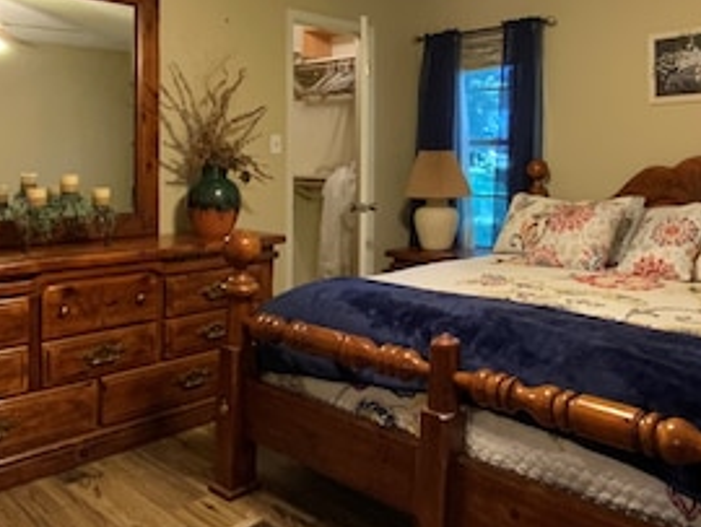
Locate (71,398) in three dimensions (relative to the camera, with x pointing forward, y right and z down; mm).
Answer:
(2822, -1022, 471)

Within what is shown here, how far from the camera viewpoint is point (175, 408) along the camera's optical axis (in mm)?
3132

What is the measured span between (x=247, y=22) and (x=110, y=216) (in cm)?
128

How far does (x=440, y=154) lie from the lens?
4023 millimetres

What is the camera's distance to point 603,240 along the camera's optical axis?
303cm

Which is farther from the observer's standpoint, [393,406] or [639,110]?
[639,110]

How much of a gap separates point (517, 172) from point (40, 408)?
265cm

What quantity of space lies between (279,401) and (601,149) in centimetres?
232

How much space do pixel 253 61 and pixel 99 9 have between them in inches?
32.3

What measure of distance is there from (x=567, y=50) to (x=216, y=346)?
2.50m

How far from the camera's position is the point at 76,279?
9.14ft

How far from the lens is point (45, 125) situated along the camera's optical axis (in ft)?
10.3

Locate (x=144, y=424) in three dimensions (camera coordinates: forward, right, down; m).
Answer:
(3.03, -0.81, 0.62)

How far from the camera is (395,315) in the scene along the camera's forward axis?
2089mm

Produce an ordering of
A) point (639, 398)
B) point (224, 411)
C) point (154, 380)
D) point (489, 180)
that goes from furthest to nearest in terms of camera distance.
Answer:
1. point (489, 180)
2. point (154, 380)
3. point (224, 411)
4. point (639, 398)

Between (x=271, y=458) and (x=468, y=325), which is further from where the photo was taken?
(x=271, y=458)

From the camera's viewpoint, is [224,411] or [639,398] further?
[224,411]

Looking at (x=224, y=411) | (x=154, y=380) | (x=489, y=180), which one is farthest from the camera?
(x=489, y=180)

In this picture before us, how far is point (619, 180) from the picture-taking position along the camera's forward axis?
3554 millimetres

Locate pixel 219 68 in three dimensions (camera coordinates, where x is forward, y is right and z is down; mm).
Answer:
(3581, -675, -1062)

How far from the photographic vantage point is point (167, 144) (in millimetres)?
3465

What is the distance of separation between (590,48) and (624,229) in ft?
3.85

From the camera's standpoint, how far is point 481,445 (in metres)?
1.80
